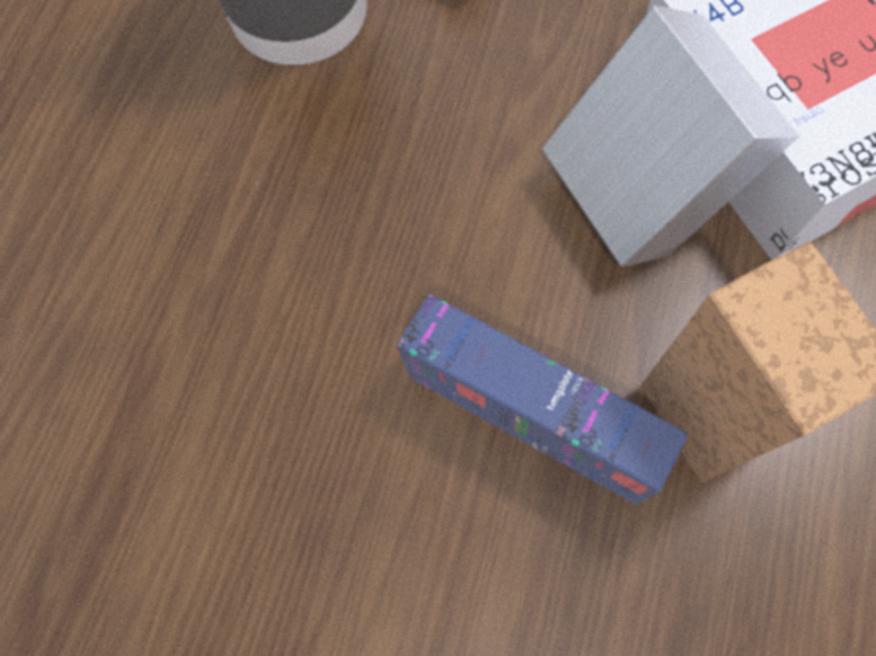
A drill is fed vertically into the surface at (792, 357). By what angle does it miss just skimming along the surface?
approximately 90 degrees
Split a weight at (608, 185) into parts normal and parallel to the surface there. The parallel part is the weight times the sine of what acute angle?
approximately 54 degrees
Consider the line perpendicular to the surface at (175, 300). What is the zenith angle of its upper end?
approximately 0 degrees
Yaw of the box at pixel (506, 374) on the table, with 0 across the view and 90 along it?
approximately 31 degrees
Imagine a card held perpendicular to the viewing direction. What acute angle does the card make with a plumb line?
approximately 71 degrees
